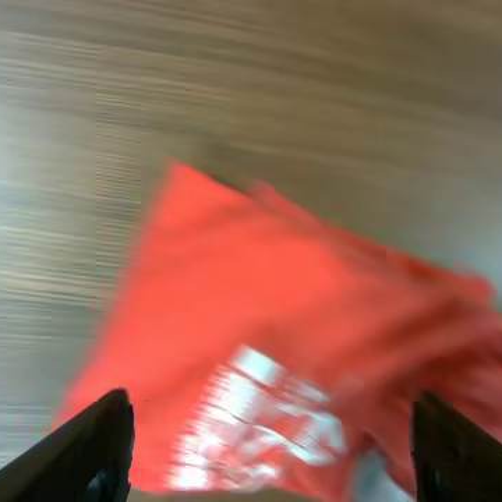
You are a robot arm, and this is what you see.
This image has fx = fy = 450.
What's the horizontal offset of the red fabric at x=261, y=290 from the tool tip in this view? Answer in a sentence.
Measured sideways from the fingers, the position of the red fabric at x=261, y=290 is 0.008 m to the left.
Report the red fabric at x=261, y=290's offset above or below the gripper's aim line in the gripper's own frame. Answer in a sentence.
The gripper's vertical error to the red fabric at x=261, y=290, expressed in its own frame, is 0.067 m down.
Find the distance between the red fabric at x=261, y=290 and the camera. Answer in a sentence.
The camera is separated from the red fabric at x=261, y=290 by 0.269 m.
